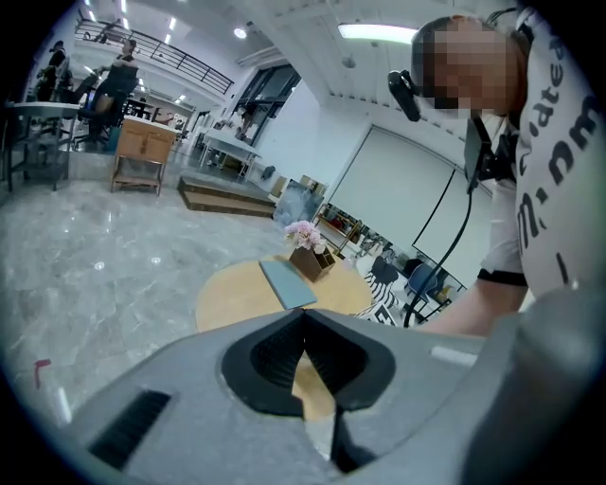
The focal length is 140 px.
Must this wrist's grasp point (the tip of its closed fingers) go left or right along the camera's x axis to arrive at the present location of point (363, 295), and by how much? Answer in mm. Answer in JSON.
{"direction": "right", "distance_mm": 325}

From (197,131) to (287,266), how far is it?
785.5 cm

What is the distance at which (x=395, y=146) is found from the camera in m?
2.151

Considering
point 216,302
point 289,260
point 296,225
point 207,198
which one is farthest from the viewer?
point 207,198

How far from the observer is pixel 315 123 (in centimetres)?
267.6

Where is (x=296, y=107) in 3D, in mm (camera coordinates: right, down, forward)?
(-179, -3314, 2868)

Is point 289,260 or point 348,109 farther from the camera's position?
point 348,109

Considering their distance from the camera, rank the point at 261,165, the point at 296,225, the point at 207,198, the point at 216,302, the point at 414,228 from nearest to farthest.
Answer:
1. the point at 216,302
2. the point at 296,225
3. the point at 207,198
4. the point at 414,228
5. the point at 261,165

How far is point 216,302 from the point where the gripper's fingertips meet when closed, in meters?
0.313

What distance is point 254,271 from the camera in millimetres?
473

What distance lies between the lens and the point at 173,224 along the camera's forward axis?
1.045 metres

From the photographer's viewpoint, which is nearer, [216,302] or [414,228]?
[216,302]

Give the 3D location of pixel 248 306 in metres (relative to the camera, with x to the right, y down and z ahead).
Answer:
(-0.148, 0.185, 0.343)

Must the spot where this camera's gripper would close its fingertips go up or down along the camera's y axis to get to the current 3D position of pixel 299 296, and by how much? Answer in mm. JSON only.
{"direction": "down", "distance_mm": 150}

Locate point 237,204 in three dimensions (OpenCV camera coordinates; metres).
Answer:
(-1.038, -0.519, 2.063)

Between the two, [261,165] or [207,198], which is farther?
[261,165]

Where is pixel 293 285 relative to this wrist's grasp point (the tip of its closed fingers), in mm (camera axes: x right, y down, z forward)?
(-47, 122, 388)

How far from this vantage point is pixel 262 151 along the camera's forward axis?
3426 millimetres

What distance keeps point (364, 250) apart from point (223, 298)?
2.385 m

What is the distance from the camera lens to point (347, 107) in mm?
2314

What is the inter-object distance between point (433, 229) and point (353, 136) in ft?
7.380

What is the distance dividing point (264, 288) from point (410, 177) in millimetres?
2891

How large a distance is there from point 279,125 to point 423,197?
145.97 inches

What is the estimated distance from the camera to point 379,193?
237.5 centimetres

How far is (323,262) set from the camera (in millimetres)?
681

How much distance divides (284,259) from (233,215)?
159.7 cm

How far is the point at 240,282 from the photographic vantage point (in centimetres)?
39.5
